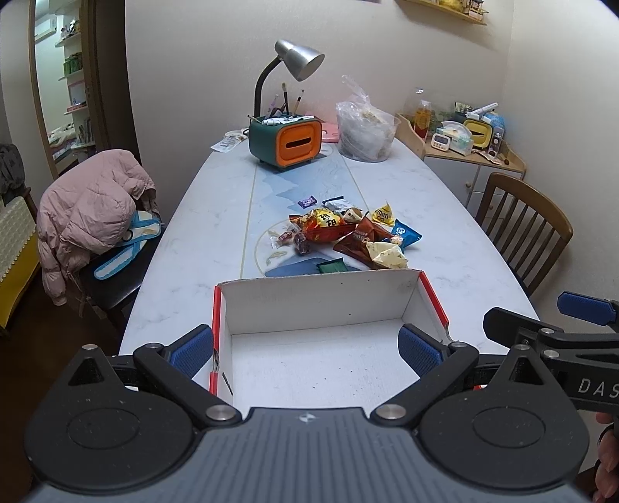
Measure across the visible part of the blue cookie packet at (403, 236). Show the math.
Actual span ~ 5.3 cm
Edge pixels: (392, 229), (413, 243)
Span in the image = sqrt((413 - 392)**2 + (243 - 229)**2) = 25 px
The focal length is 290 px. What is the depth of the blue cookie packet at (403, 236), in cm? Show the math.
Depth = focal length * actual span / span in the image = 290 * 5.3 / 25 = 61.5 cm
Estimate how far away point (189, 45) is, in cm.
93.2
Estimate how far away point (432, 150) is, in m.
1.056
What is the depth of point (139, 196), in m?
1.070
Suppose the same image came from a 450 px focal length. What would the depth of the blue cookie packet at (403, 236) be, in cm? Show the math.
Depth = focal length * actual span / span in the image = 450 * 5.3 / 25 = 95.4 cm
